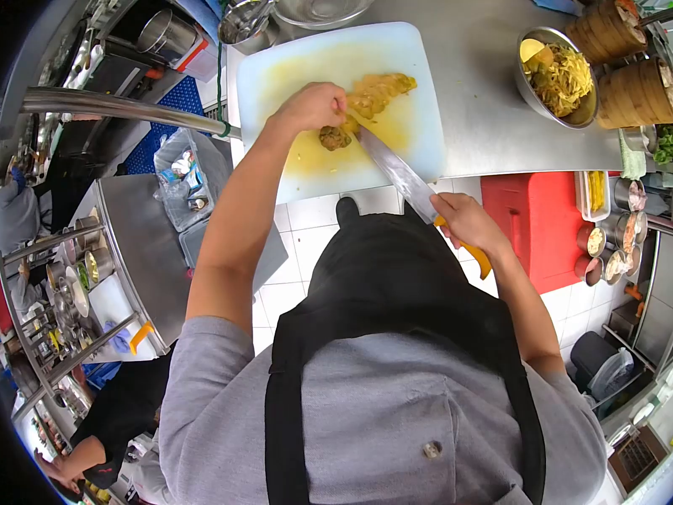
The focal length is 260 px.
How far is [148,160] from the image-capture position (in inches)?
58.57

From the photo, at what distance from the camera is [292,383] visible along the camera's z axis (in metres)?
0.18

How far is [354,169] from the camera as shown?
0.46m

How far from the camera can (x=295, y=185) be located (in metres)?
0.49

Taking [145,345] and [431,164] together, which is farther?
[145,345]

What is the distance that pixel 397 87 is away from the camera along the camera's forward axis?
39.0cm

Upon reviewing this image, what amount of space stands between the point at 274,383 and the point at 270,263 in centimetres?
108.6

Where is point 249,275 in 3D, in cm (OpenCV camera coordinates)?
(-11.3, 3.0, 31.9)

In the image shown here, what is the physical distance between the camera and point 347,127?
16.90 inches

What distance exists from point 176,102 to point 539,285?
232.7 centimetres

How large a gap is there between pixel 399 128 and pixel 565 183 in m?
0.70

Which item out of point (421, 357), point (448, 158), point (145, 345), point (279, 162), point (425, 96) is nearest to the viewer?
point (421, 357)

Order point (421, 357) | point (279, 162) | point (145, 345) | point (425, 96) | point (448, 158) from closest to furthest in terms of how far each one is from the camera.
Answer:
point (421, 357), point (279, 162), point (425, 96), point (448, 158), point (145, 345)

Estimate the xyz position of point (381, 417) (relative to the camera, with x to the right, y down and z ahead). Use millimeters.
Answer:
(28, 116, 152)

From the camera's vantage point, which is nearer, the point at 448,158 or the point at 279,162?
the point at 279,162

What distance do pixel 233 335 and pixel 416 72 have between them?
1.665 feet

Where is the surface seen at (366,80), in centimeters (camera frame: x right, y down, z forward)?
(4.8, -31.7, 40.0)

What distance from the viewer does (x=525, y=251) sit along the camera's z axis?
774 mm

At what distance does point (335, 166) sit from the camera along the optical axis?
0.46 metres

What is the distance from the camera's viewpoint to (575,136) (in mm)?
366

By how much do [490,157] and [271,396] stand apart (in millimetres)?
535

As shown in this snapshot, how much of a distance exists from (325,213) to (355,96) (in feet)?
3.11
